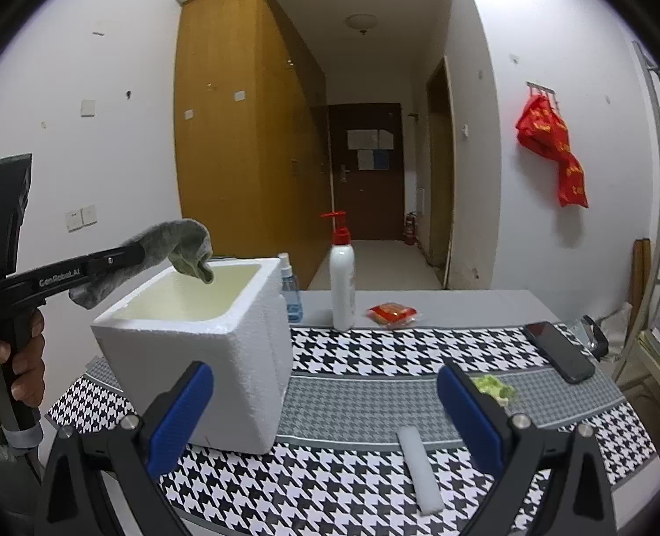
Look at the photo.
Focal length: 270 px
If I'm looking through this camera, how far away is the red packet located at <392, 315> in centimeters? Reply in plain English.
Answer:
Around 46.0 centimetres.
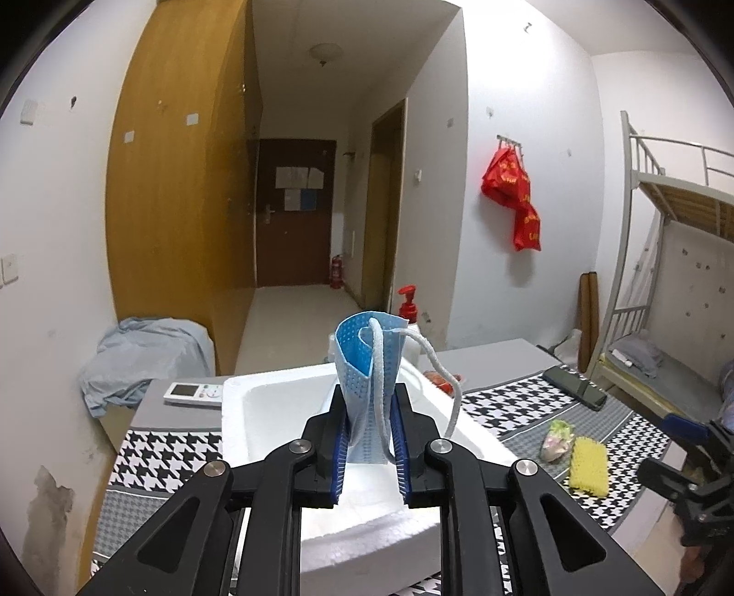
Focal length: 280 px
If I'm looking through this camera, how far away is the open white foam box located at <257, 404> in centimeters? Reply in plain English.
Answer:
Around 21.9 centimetres.
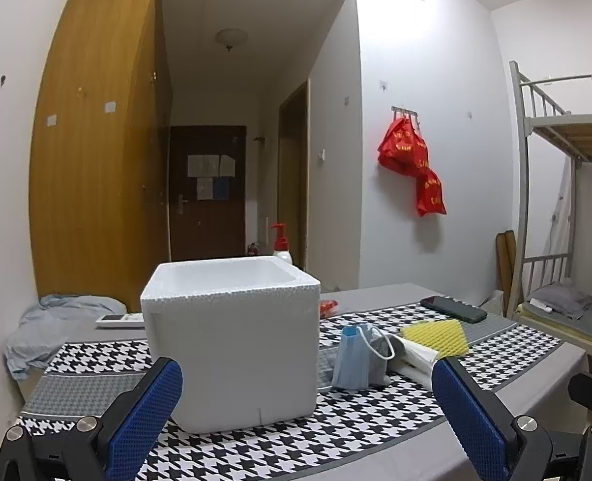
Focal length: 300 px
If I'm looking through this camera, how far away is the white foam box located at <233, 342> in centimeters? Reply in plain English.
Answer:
Around 27.7 centimetres.
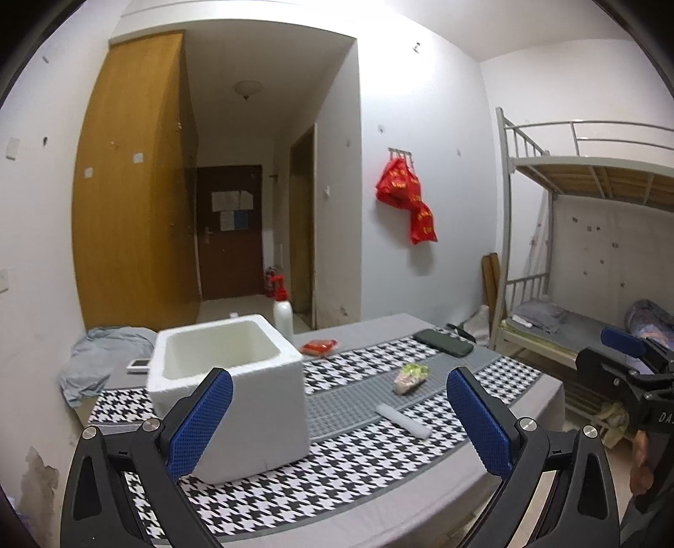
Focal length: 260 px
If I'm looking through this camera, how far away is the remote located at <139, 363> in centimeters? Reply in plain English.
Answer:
Around 47.8 centimetres.
